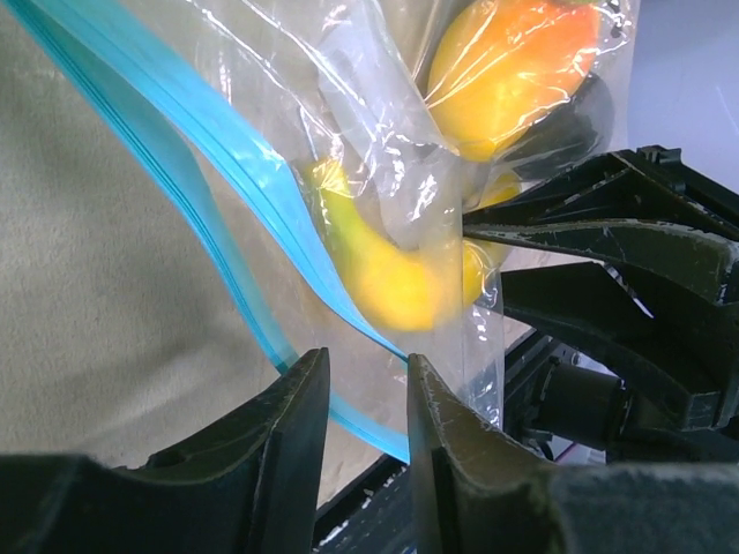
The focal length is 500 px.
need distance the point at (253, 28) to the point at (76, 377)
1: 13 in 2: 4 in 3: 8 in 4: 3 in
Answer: 2: 4 in
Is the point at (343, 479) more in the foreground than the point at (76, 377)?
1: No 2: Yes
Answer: 1: No
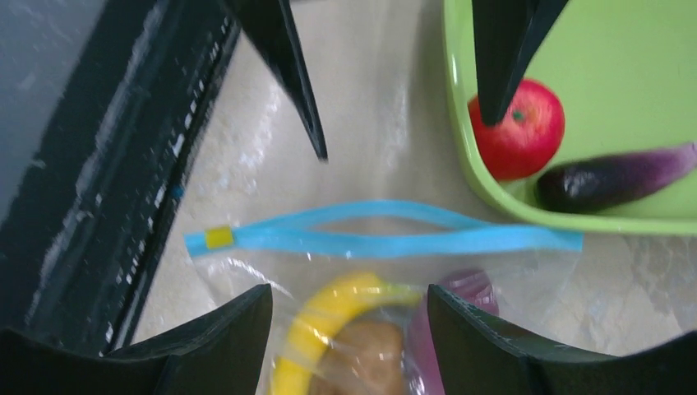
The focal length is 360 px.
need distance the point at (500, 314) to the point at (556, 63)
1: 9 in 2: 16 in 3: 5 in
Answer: 1: 9 in
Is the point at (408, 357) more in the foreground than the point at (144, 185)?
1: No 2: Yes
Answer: 2: Yes
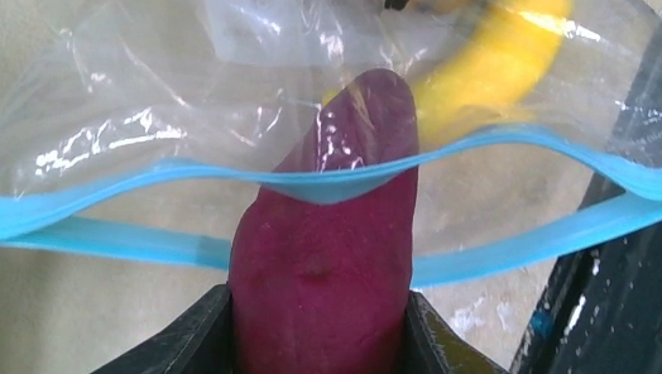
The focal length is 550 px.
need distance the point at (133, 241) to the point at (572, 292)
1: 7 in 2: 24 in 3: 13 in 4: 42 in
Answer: 1: 7 in
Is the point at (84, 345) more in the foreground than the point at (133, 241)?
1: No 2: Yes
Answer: 1: No
